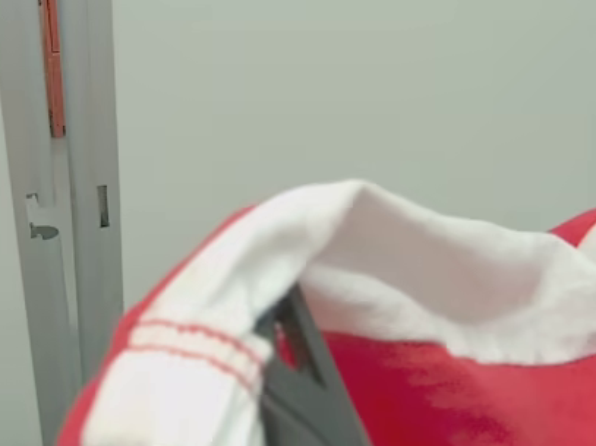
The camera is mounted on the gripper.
Please tell me the depth of the surface at (x=59, y=163) as seen from the camera. (Unit: centimetres) Roughly is fine.
Answer:
52 cm
What's the spatial distance between the surface at (x=18, y=82) and the surface at (x=145, y=225)? (Unit: centimetres) Roughly is fine.
Answer:
15 cm
How far would I have to move to get from the surface at (x=390, y=84) to the surface at (x=353, y=87) in a straight line? (Unit: centimetres) Roughly is fine.
Answer:
4 cm
